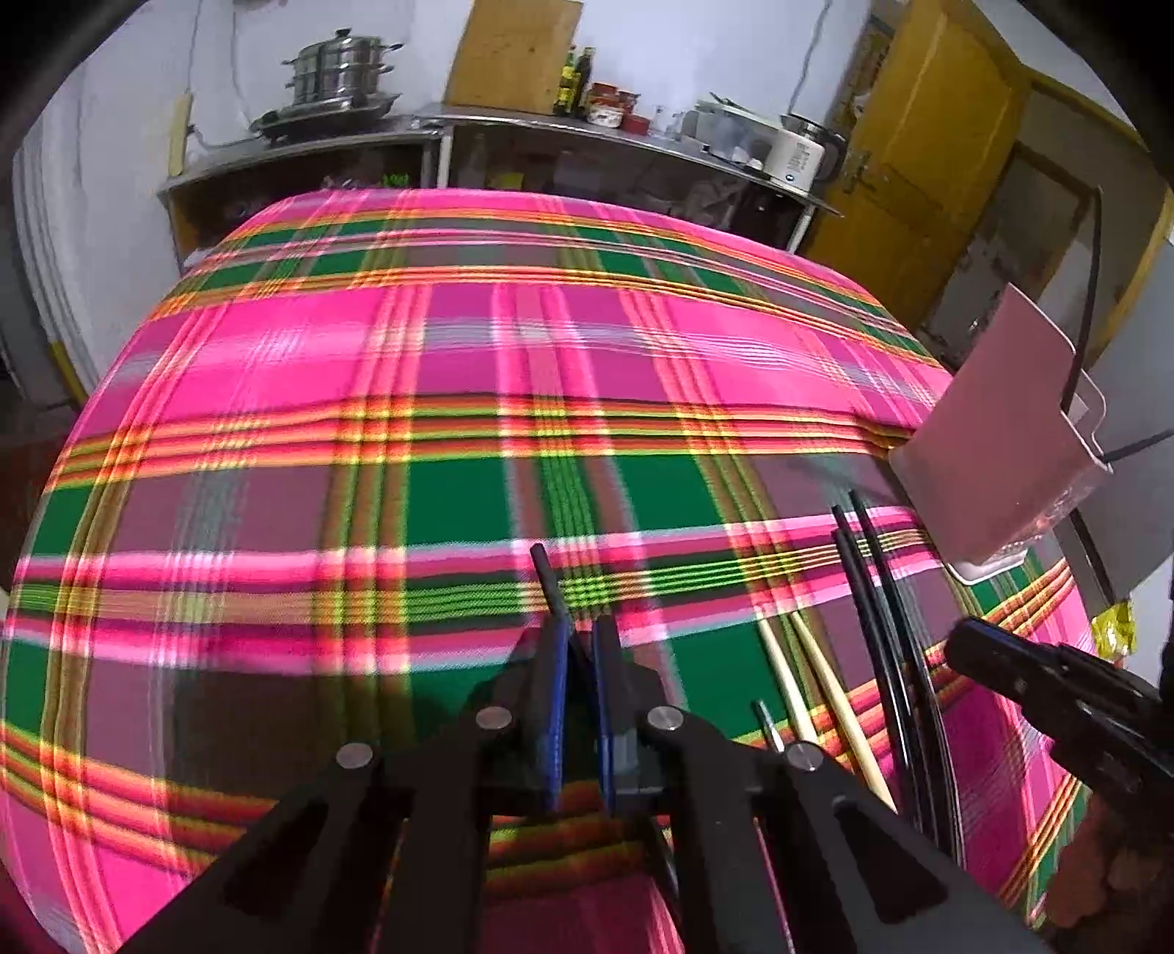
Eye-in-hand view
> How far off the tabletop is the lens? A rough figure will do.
About 5 in.
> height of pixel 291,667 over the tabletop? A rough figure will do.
About 0 in.
